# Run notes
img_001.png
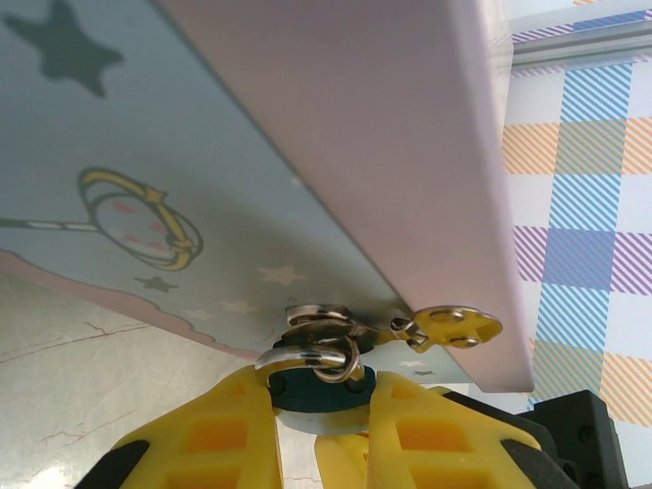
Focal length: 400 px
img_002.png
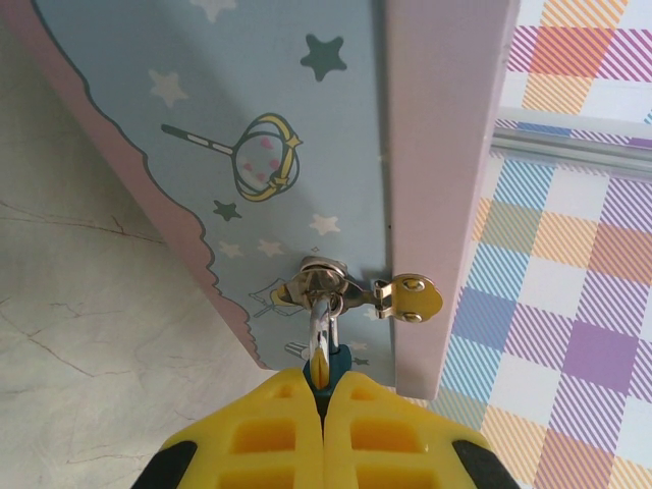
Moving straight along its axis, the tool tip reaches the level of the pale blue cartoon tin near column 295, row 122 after 1cm.
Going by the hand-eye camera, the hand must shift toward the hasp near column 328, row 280 up.
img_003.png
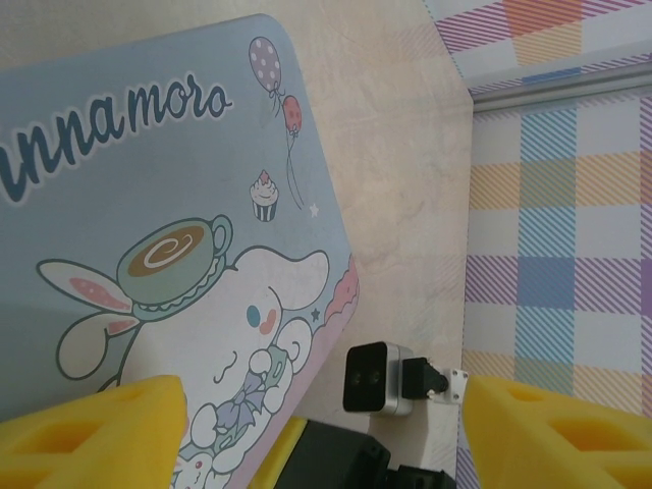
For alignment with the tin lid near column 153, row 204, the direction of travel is left.
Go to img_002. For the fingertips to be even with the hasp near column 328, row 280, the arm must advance 2cm.
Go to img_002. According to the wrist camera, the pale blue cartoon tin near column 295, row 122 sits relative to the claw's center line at 6cm up.
